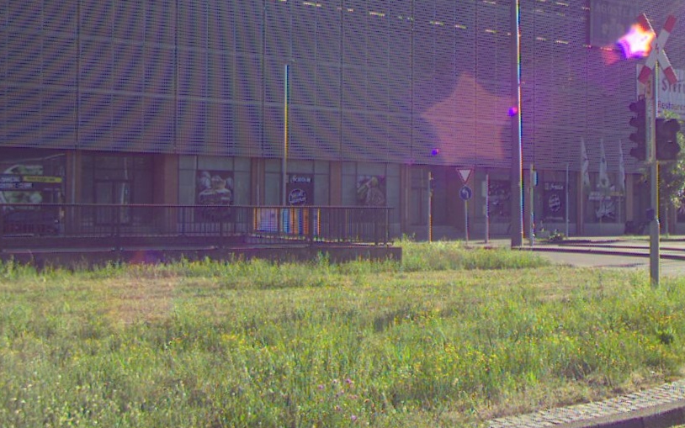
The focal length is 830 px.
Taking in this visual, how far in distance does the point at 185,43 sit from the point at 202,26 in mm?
1420

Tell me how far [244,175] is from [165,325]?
40.5 m

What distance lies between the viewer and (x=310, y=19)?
50743mm

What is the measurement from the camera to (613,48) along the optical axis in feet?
210

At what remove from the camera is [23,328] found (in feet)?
28.1

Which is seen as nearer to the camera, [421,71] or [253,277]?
[253,277]

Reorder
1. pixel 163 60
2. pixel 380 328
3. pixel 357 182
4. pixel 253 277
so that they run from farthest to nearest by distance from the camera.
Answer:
pixel 357 182, pixel 163 60, pixel 253 277, pixel 380 328

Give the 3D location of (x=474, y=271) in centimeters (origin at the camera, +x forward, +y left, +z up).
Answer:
(1831, -291, -121)

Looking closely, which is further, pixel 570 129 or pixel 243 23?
pixel 570 129

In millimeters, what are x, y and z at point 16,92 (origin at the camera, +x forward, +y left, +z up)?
(42355, 16695, 6009)

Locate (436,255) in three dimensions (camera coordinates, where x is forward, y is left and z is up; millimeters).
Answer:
(21903, -2467, -1047)

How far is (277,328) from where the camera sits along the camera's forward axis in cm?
900

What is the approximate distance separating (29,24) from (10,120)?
4858 mm

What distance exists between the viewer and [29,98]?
4239 centimetres

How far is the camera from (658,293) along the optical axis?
1235 centimetres

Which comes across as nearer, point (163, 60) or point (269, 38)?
point (163, 60)

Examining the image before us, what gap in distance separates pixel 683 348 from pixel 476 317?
8.06ft

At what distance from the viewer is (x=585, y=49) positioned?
6307cm

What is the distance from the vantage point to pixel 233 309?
10.4m

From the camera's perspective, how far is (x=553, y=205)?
203ft

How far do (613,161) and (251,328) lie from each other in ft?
188

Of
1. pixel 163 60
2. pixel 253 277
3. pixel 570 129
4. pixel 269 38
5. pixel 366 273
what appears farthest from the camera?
pixel 570 129

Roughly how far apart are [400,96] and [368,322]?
45467 mm
